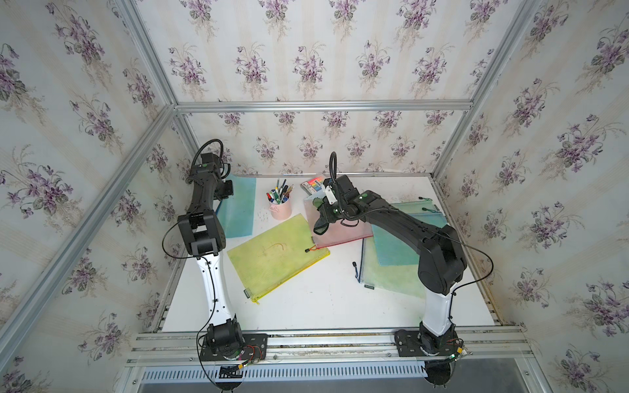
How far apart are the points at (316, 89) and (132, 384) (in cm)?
113.7
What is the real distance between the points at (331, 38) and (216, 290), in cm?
87.6
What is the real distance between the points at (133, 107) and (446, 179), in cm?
133.5
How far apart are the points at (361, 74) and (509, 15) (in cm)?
48.6
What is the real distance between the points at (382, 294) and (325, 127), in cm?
73.4
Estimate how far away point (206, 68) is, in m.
0.871
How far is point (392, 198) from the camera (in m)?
1.143
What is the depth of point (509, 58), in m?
0.821
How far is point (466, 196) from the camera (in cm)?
106.3
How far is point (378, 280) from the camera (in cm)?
89.0
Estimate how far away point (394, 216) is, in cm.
58.2
